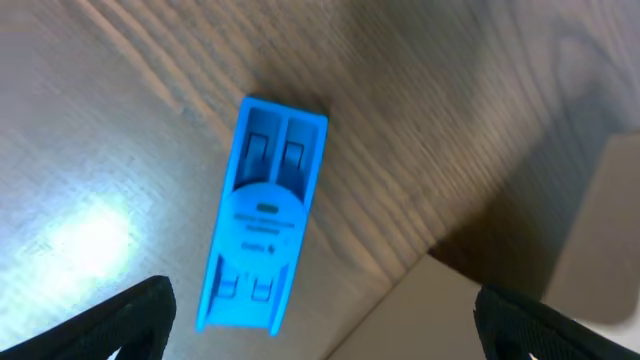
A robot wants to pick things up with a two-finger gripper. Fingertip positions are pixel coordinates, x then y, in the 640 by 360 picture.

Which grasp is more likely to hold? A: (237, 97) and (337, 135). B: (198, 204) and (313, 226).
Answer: B

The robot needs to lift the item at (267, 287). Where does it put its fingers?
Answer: [[199, 210], [312, 228]]

